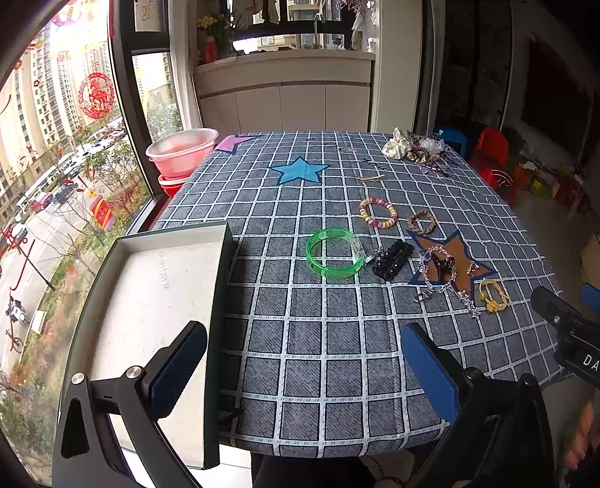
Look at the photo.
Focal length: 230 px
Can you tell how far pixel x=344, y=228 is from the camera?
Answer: 32.9 centimetres
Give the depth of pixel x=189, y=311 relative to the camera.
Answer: 23.8 centimetres
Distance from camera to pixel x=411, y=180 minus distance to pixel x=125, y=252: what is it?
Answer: 12.6 centimetres
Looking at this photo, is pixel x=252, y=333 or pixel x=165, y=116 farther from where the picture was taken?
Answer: pixel x=165, y=116
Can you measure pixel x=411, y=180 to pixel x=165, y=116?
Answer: 149.1 centimetres
